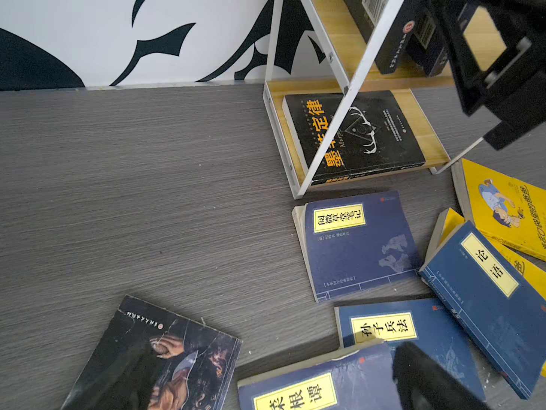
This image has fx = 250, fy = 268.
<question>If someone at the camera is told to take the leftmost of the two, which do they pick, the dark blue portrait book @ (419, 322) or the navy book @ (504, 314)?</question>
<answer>the dark blue portrait book</answer>
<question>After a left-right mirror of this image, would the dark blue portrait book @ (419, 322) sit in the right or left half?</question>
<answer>left</answer>
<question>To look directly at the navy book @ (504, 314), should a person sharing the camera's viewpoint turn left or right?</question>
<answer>right</answer>
